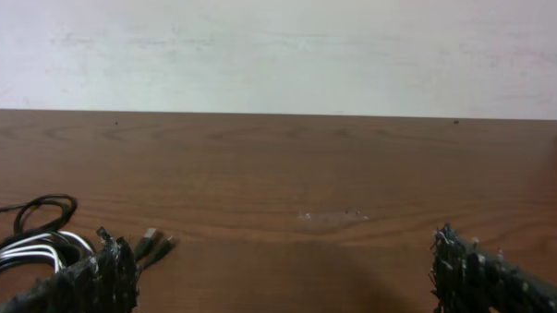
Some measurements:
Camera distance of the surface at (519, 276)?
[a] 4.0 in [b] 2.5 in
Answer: b
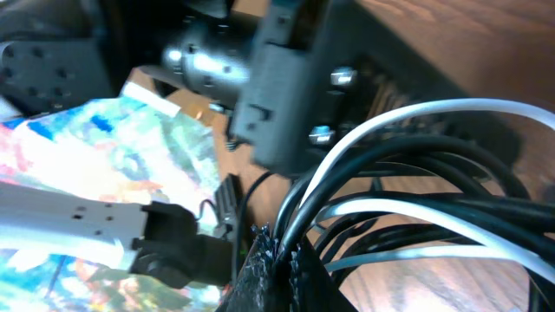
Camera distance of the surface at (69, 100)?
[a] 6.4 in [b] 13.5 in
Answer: a
